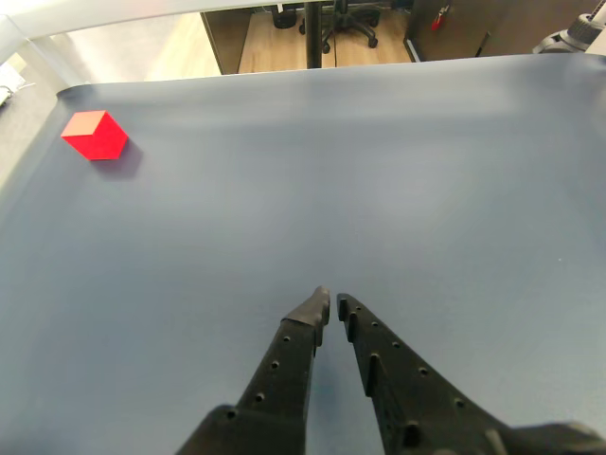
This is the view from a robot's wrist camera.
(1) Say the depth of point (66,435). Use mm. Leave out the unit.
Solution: 158
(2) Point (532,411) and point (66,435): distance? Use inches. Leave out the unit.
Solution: 12.3
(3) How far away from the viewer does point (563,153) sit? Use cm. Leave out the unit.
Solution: 21.9
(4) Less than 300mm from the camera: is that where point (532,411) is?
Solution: Yes
